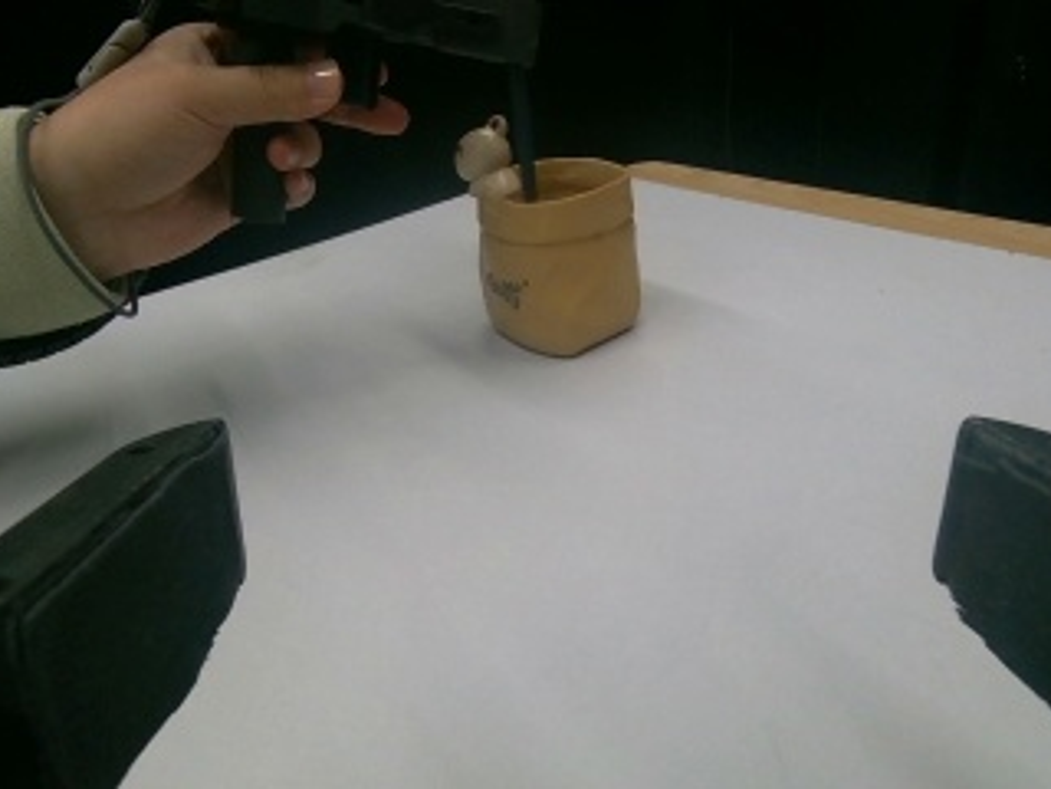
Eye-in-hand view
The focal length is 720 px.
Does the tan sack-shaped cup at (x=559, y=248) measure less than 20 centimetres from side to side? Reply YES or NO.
YES

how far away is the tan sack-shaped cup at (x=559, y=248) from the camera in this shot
31.9 centimetres

